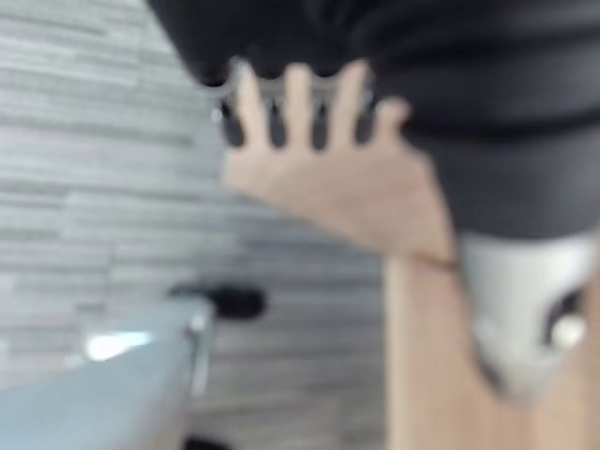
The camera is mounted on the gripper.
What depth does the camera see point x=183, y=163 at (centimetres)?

It's roughly 56.6 cm from the lens.

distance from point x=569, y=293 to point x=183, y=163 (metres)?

Estimated: 0.593 m.

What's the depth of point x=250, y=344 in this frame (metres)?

It's roughly 0.567 m from the lens.

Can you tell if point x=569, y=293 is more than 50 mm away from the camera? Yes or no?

yes

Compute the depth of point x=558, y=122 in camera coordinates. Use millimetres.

I'd say 77 mm.

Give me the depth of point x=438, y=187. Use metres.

Estimated at 0.087 m.

